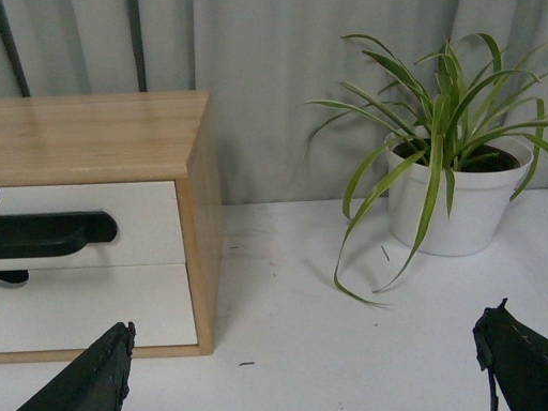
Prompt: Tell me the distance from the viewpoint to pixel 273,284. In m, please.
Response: 0.548 m

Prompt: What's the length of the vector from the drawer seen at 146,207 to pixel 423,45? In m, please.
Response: 0.483 m

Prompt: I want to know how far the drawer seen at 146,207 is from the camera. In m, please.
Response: 0.341 m

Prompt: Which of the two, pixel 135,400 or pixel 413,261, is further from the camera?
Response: pixel 413,261

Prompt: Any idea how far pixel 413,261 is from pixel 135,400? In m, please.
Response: 0.395 m

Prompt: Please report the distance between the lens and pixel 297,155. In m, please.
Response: 0.698 m

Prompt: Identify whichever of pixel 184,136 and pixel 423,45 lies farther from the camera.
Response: pixel 423,45

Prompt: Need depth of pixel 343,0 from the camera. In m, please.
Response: 0.579 m

